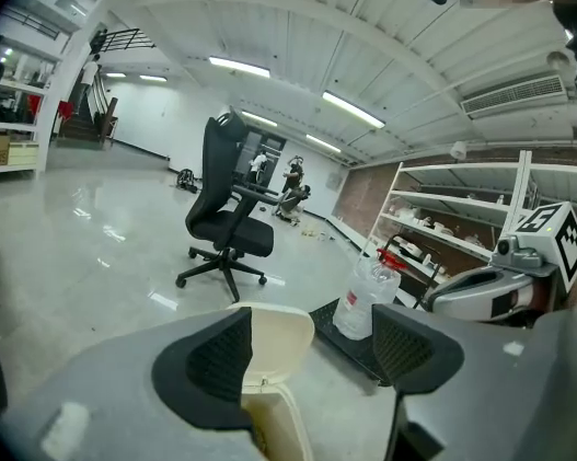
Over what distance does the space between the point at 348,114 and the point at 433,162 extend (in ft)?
6.894

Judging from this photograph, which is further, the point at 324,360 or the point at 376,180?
the point at 376,180

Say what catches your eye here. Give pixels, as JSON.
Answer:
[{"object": "bin", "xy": [288, 438]}]

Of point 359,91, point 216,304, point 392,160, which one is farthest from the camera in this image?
point 392,160

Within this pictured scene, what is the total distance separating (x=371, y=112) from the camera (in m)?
2.634

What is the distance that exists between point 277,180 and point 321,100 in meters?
3.572

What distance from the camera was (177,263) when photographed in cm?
114.8

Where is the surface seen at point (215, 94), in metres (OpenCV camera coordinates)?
(-2.127, -3.691, 3.666)

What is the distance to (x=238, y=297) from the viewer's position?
97.0cm

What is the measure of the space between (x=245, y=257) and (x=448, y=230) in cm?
214.5

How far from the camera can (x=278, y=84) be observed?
288.7 cm

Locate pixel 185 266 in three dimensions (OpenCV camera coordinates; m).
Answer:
(-0.775, 0.269, 1.154)

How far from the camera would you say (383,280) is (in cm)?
74.7

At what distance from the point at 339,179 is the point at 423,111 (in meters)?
4.470

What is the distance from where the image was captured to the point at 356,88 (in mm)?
2157

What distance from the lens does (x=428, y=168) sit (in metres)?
1.713

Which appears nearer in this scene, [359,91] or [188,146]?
[359,91]

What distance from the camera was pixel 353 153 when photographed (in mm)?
4975
